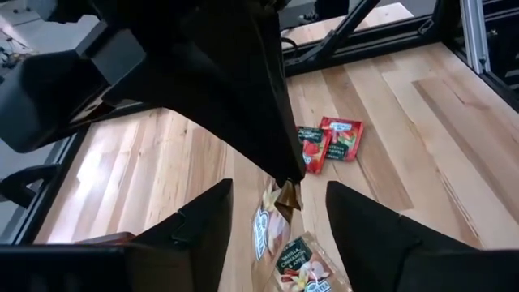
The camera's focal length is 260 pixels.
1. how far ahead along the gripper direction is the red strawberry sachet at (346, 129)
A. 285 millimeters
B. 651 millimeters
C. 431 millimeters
A.
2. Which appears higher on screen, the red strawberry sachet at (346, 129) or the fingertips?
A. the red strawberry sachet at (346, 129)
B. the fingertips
A.
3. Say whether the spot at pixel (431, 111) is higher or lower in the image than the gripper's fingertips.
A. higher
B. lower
A.
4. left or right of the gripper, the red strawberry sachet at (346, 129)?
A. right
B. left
A.
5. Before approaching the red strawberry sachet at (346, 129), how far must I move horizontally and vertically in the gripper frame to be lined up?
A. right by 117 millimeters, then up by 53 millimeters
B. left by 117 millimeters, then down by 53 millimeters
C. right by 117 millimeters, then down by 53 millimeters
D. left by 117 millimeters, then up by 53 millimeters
C.
